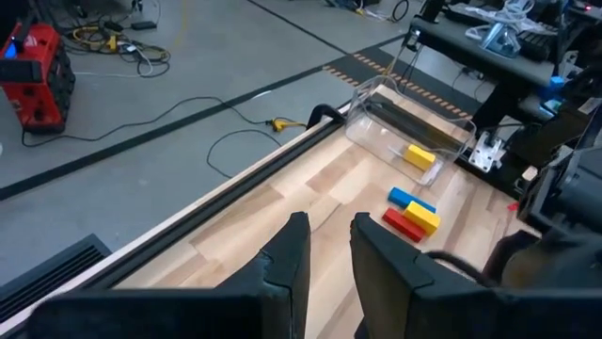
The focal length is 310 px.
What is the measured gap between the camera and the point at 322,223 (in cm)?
51.8

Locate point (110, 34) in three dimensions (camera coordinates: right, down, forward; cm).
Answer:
(-152.7, -109.1, 238.4)

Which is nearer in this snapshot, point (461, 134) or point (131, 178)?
point (461, 134)

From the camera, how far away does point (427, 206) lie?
0.578m

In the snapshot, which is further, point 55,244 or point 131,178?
point 131,178

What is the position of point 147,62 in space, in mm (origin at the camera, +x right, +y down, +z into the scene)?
(-1183, -830, 2288)

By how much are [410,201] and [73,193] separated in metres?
1.510

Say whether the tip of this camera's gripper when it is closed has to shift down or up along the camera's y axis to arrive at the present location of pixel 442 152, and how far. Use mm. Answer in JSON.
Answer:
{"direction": "up", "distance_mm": 68}

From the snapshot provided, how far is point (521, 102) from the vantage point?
0.941m

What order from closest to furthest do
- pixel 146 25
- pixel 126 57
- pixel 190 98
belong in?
1. pixel 190 98
2. pixel 126 57
3. pixel 146 25

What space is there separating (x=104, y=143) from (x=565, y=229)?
1.918 metres

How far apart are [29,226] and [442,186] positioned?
1563 mm

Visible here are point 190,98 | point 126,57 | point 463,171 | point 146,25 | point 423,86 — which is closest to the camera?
point 463,171

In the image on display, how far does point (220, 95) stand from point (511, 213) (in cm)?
198.7

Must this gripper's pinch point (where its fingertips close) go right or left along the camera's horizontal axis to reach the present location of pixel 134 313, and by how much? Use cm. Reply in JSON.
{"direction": "left", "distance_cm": 3.0}

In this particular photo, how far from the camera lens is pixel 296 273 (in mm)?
64

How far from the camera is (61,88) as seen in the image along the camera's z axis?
5.339ft

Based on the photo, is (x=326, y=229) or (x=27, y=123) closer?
(x=326, y=229)

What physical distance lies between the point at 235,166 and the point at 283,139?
0.407 metres

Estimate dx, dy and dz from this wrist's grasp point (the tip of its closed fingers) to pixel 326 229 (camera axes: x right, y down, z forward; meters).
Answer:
(0.029, 0.076, 0.403)

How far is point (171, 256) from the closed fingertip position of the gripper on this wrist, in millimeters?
377

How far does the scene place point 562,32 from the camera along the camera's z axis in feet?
3.550

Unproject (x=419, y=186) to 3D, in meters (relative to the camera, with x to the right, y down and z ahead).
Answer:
(0.244, 0.031, 0.642)

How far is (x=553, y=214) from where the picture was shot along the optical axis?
0.227 m

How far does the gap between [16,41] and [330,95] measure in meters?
1.941

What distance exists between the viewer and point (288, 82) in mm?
2561

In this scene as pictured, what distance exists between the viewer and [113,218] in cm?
135.1
